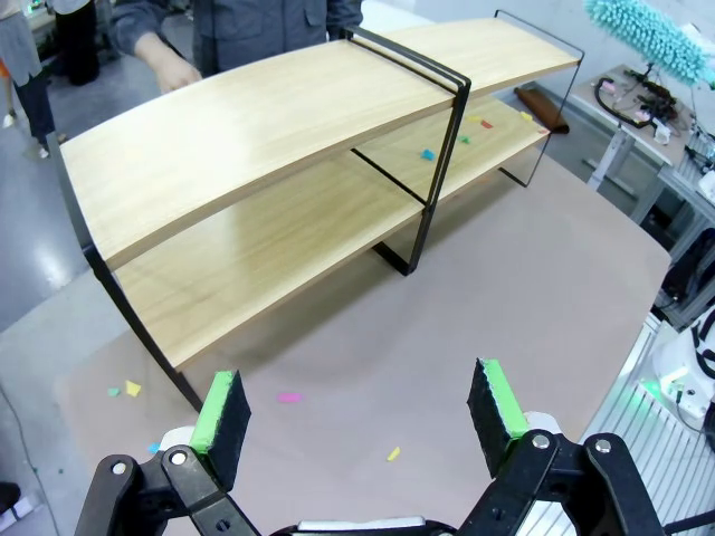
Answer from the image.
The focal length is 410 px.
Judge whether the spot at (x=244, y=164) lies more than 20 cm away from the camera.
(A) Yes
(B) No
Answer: A
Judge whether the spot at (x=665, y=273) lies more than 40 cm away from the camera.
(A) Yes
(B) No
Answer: A
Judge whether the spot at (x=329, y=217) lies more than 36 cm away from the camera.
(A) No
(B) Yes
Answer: B
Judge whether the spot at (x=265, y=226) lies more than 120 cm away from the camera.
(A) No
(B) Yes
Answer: A
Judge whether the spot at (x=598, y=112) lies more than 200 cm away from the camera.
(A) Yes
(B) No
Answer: B
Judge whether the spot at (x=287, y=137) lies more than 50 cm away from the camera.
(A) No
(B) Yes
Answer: A
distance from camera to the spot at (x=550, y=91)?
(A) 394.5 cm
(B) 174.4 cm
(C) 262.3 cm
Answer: C
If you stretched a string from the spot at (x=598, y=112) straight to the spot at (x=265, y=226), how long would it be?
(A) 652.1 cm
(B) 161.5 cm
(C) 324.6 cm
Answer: B
